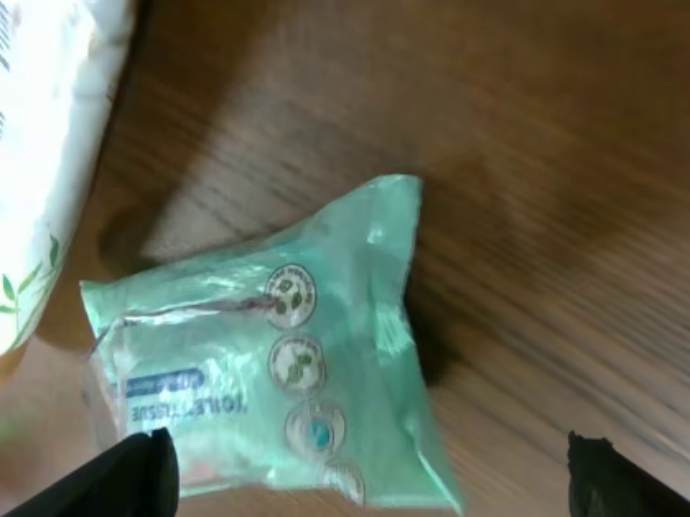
distance from camera to the spot at pixel 629,290: 11.0 centimeters
nearer to lens (the spot at pixel 55,185 / the spot at pixel 468,28): The spot at pixel 468,28
the spot at pixel 30,63 depth estimate: 13.1 centimeters
depth of the spot at pixel 684,387: 11.1 centimeters
more distant: the spot at pixel 442,512 or the spot at pixel 353,163: The spot at pixel 442,512
